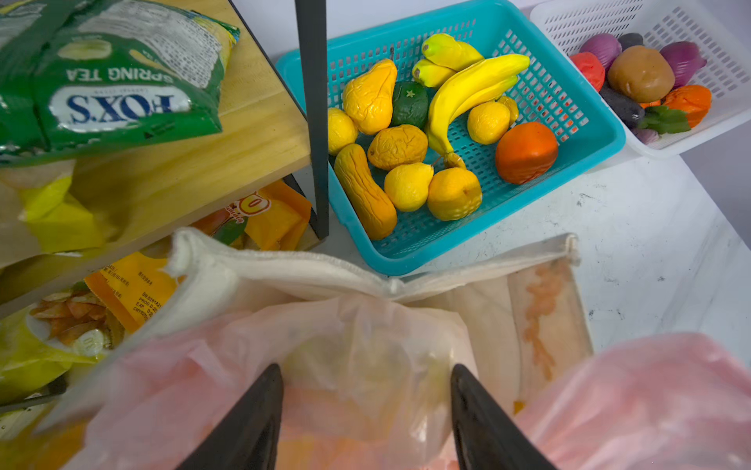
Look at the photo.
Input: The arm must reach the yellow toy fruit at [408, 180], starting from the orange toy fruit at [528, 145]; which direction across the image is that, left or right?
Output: left
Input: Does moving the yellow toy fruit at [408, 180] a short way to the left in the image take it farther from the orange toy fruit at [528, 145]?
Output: yes
